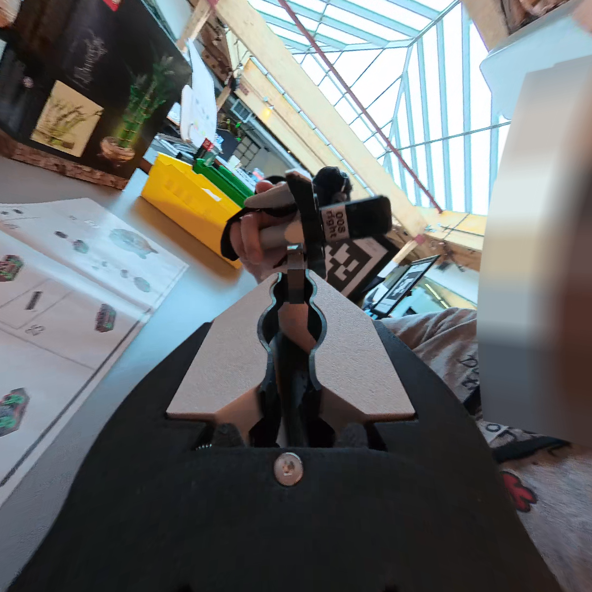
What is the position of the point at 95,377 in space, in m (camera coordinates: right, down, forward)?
(-0.153, 0.062, 0.189)

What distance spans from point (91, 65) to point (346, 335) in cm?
48.7

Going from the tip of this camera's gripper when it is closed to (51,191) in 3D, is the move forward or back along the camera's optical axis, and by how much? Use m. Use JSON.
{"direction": "forward", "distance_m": 0.182}

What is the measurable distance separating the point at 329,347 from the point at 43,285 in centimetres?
25.8

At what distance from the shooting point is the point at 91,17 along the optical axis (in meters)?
0.295

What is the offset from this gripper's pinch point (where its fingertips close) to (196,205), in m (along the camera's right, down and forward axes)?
(-0.224, -0.189, 0.406)

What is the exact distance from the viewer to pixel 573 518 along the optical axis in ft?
0.723

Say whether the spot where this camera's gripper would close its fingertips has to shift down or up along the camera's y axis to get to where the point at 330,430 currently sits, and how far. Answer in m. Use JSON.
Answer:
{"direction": "down", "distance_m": 0.186}

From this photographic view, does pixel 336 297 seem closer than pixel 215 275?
Yes

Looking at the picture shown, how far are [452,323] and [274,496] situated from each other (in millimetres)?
464

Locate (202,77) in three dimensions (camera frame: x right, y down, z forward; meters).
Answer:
(-0.487, -1.135, 1.293)

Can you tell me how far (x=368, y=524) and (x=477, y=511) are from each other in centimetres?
2.2

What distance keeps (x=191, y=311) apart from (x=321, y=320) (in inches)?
11.60

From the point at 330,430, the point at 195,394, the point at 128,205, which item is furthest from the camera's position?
the point at 128,205

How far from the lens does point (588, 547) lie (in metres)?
0.203

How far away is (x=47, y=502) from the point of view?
0.128m

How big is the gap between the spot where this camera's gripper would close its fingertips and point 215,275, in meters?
0.390

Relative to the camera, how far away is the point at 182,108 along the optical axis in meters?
1.139

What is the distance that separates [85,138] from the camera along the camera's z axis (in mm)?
380

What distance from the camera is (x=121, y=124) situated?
40.9cm

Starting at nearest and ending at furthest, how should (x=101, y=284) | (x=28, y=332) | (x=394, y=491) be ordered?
(x=394, y=491)
(x=28, y=332)
(x=101, y=284)

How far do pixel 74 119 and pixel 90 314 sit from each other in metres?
0.324

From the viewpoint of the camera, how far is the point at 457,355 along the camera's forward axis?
1.259 ft

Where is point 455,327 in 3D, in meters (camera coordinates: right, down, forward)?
(0.264, 0.052, 0.411)

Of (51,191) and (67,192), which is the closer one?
(51,191)

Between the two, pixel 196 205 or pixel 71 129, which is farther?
pixel 196 205

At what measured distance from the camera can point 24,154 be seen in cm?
33.4
